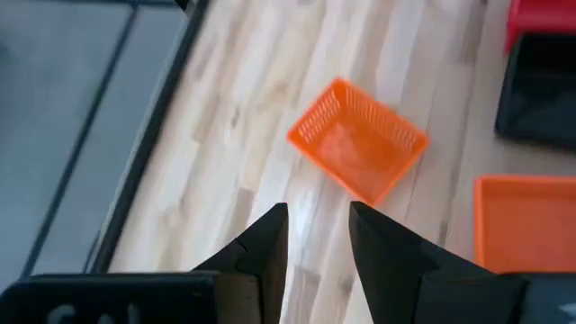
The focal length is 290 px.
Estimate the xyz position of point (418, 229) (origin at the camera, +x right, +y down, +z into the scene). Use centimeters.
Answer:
(16.9, 8.5, 38.4)

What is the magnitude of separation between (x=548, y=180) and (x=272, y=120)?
1.177 feet

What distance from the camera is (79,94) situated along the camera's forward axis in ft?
6.16

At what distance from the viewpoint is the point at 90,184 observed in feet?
5.51

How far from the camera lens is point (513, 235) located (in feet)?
1.05

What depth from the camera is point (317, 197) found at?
0.43 m

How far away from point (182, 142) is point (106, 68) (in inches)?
69.28

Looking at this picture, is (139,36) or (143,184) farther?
(139,36)

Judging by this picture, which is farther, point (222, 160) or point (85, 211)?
point (85, 211)

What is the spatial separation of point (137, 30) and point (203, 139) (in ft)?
5.87

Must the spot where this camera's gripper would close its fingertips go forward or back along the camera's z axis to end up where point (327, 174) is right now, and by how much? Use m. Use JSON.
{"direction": "forward", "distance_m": 0.328}

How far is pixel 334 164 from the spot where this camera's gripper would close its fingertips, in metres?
0.33

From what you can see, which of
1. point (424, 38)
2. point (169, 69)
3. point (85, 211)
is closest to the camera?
point (424, 38)

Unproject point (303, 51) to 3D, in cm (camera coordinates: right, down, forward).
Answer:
(2.2, -19.4, 49.8)

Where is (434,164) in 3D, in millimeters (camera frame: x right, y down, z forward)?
(196, -1, 397)

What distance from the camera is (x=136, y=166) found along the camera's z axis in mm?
529

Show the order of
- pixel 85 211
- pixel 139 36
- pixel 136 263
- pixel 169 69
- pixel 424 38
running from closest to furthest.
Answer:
pixel 424 38 → pixel 136 263 → pixel 169 69 → pixel 85 211 → pixel 139 36

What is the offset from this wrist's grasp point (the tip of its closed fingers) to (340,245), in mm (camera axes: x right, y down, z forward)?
(60, 94, 299)

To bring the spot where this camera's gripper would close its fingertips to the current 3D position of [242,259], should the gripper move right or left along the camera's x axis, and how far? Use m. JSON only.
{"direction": "left", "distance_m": 0.021}

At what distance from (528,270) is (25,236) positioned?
2.35 metres

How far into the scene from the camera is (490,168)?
37.4 cm

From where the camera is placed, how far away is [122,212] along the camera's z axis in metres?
0.52

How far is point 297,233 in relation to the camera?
0.43m

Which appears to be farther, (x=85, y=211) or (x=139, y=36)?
(x=139, y=36)

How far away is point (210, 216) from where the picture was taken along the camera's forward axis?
47.7 centimetres

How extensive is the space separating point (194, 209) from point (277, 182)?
15.1cm

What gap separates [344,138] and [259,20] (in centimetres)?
28.7
